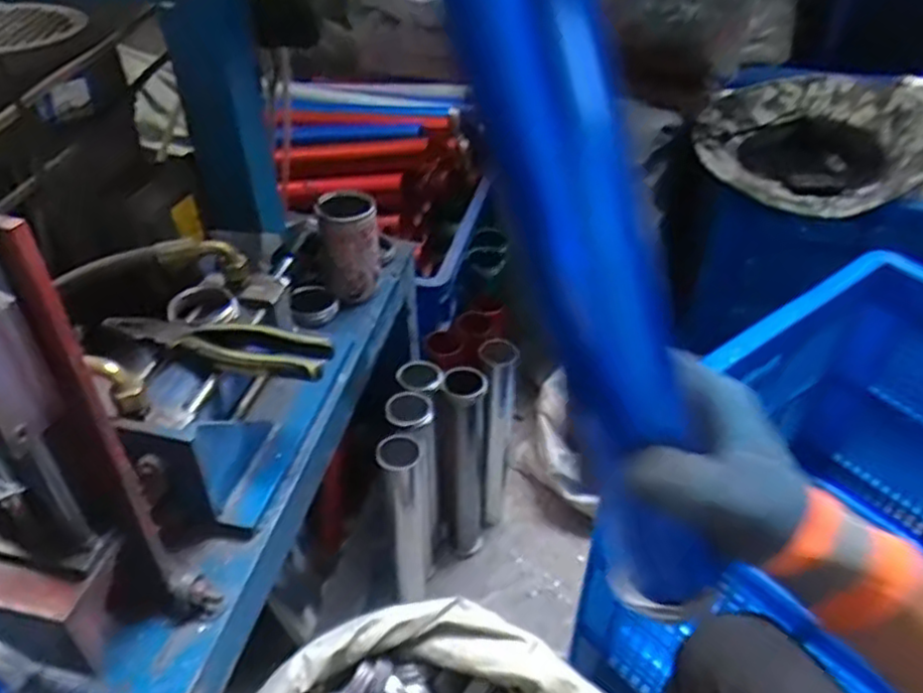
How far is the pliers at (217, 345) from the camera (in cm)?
60.2
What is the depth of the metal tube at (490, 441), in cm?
101.9
